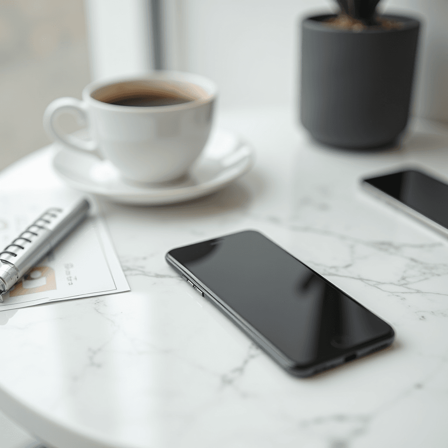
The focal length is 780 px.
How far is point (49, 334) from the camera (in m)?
0.45
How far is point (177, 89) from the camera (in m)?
0.62
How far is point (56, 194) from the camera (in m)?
0.61
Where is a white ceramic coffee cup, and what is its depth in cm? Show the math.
Location: (141, 127)
Endpoints: (44, 127), (211, 123)
Apparent size = √((211 - 44)² + (127 - 123)²) = 167 px
Physical size ≈ 12.3 cm
Distance from the camera = focal length × physical size / apparent size = 780 × 12.3 / 167 = 57.4 cm
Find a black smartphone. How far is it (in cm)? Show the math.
Location: (281, 302)
Endpoints: (176, 248), (370, 352)
Apparent size = √((370 - 176)² + (352 - 248)²) = 220 px
Physical size ≈ 13.0 cm
Distance from the camera = focal length × physical size / apparent size = 780 × 13.0 / 220 = 46.1 cm
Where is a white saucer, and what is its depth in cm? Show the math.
Location: (194, 186)
Endpoints: (62, 179), (252, 166)
Apparent size = √((252 - 62)² + (179 - 166)²) = 190 px
Physical size ≈ 15.1 cm
Distance from the camera = focal length × physical size / apparent size = 780 × 15.1 / 190 = 62.0 cm
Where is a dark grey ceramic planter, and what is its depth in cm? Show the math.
Location: (356, 82)
Endpoints: (341, 146), (385, 15)
Apparent size = √((385 - 341)² + (146 - 15)²) = 138 px
Physical size ≈ 11.6 cm
Distance from the camera = focal length × physical size / apparent size = 780 × 11.6 / 138 = 65.6 cm
